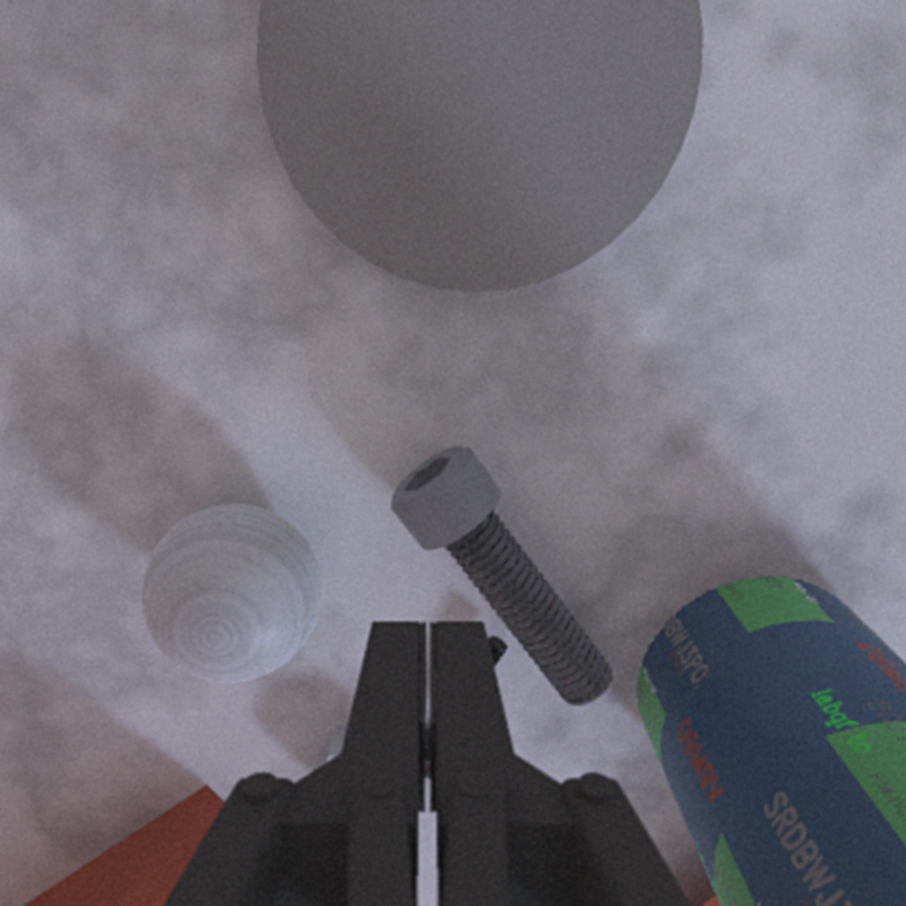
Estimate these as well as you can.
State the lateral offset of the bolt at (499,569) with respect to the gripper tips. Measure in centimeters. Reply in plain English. The horizontal offset in the image from the tool tip to the bolt at (499,569) is 1.8 cm to the right.
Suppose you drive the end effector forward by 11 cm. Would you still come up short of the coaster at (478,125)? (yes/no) no
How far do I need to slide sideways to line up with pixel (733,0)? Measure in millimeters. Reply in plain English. The left-right offset of pixel (733,0) with respect to the end effector is 67 mm to the right.
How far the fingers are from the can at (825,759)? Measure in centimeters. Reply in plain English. The can at (825,759) sits 8.0 cm from the gripper's fingertips.
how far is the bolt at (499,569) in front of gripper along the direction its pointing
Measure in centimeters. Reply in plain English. The axial distance from the jaws to the bolt at (499,569) is 5.3 cm.
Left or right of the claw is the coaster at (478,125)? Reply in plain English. Aligning the TCP with the coaster at (478,125) requires a shift to the right.
